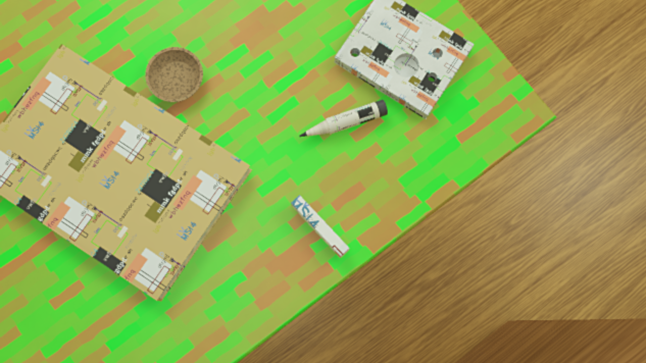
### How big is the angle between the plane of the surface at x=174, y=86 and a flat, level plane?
0°.

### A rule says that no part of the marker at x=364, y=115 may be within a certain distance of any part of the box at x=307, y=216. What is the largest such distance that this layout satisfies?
0.064 metres.

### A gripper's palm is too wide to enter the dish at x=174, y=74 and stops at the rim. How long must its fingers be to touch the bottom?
0.012 metres.

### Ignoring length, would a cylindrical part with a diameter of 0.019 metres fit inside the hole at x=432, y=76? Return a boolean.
False

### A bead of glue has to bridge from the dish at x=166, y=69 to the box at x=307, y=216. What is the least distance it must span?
0.156 metres.

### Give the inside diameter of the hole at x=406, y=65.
0.027 metres.

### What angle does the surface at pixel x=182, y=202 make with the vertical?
90°.

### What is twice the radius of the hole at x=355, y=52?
0.010 metres.

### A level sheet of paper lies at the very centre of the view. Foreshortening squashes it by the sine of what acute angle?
77°.

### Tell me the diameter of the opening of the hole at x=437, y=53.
0.011 metres.

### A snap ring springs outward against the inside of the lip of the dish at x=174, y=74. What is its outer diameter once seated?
0.054 metres.

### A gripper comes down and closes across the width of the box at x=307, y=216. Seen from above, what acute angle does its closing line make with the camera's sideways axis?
42°.

